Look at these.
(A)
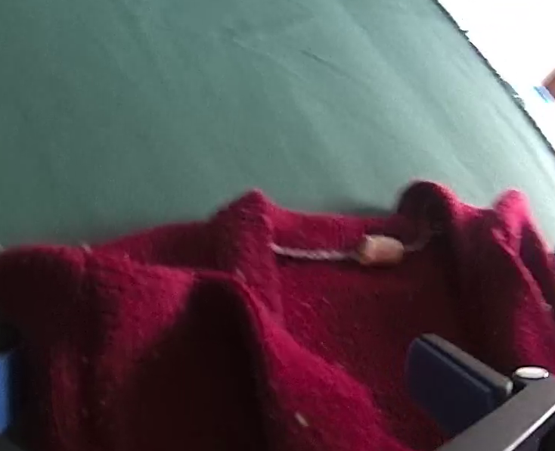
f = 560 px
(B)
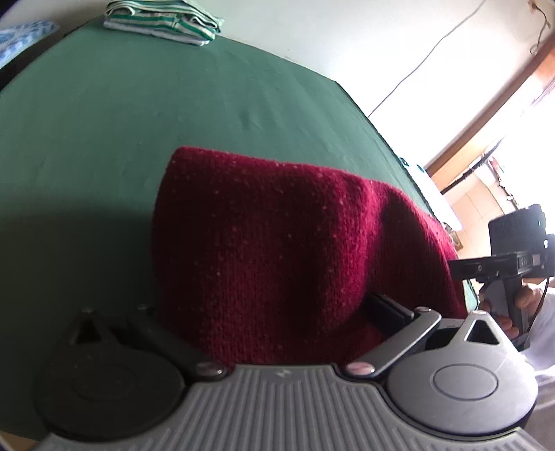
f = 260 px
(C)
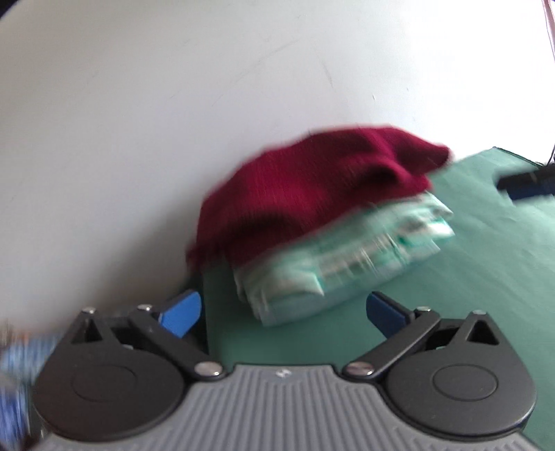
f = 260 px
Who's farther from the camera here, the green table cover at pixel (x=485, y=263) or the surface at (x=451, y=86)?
the surface at (x=451, y=86)
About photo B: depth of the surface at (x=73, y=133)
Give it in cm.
15 centimeters
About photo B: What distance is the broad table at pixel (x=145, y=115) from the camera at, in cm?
21 centimeters
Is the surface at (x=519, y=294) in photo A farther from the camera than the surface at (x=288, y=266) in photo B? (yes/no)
yes
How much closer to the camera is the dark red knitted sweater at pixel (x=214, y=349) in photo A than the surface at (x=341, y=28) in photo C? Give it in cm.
16 centimeters
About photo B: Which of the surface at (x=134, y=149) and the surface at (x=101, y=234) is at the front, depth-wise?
the surface at (x=101, y=234)
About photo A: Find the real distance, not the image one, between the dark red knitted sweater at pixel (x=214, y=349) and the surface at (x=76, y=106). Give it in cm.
12 centimeters
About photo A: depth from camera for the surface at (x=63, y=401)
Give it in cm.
12 centimeters
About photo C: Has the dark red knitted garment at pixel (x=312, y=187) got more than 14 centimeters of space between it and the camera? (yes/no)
yes
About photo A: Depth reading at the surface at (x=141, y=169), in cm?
21 centimeters
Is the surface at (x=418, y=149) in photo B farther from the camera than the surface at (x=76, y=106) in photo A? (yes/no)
yes
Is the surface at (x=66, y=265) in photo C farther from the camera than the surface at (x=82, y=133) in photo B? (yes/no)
yes
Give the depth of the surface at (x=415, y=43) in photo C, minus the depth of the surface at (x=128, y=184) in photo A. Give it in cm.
14 centimeters
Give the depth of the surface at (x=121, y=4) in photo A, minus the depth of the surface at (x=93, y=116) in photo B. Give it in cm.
9 centimeters
